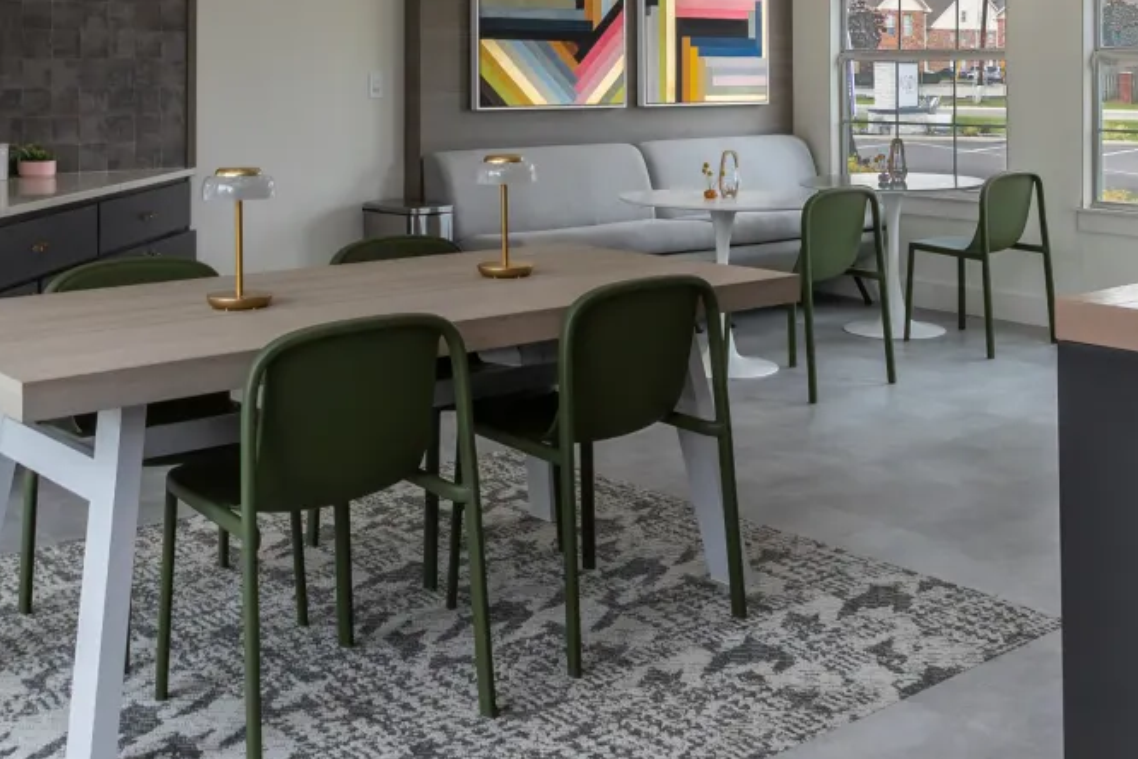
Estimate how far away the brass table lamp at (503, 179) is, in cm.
370.7
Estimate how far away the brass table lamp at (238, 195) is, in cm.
305.1
